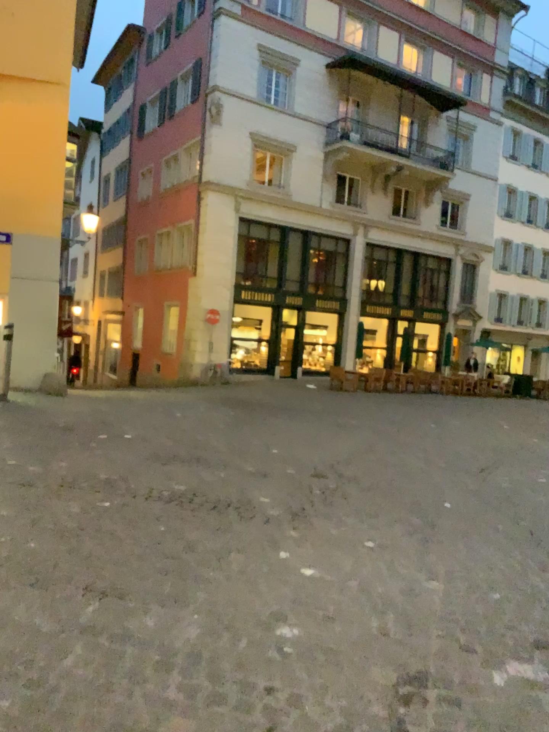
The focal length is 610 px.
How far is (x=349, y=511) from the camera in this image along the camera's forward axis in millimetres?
4551

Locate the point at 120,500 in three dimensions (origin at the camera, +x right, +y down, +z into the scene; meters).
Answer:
(-1.10, 1.02, 4.39)

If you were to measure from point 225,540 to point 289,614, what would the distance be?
98 cm

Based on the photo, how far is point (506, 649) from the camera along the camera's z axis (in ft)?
8.67

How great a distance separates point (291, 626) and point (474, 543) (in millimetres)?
1775

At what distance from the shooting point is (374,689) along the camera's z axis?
2305 mm

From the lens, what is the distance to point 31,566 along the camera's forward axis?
123 inches

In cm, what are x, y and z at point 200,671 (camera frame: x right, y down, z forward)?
(-28, 120, 233)

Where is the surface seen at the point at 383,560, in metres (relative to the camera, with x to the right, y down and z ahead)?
(0.65, 1.21, 3.64)

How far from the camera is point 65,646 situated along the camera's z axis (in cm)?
242

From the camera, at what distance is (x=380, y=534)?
4102 mm

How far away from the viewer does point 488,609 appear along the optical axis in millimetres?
3037

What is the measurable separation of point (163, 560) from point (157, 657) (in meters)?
0.97

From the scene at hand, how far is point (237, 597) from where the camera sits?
2.98 m

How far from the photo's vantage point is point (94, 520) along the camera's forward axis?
3.91m
